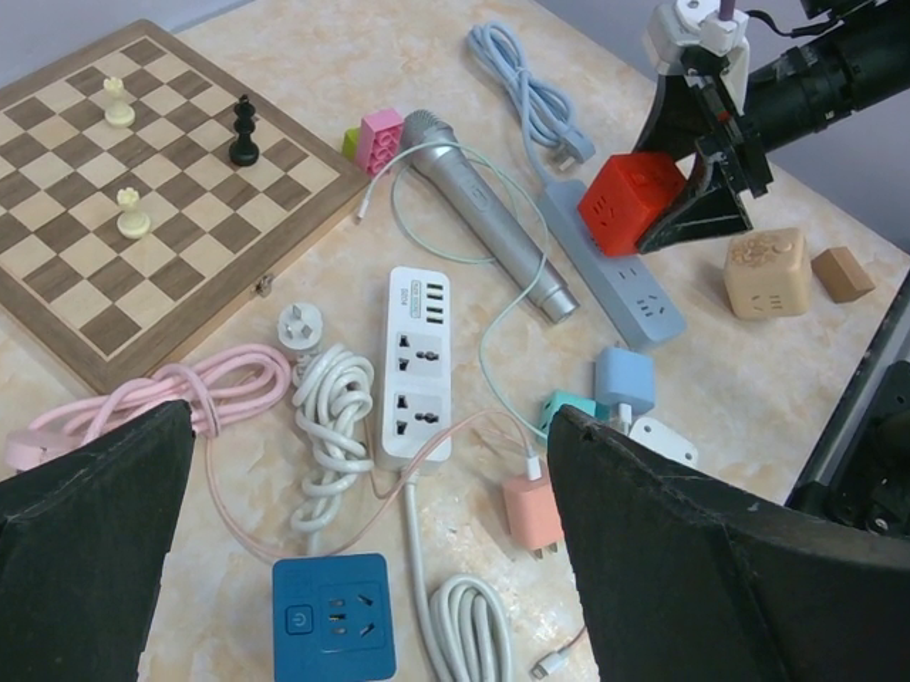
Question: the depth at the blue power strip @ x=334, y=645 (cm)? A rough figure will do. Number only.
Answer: 30

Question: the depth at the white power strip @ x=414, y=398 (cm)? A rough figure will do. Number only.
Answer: 44

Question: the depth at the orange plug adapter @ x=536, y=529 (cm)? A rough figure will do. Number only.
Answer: 40

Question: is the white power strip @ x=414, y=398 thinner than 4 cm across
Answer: No.

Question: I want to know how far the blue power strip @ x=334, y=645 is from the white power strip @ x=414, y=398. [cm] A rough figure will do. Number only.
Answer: 18

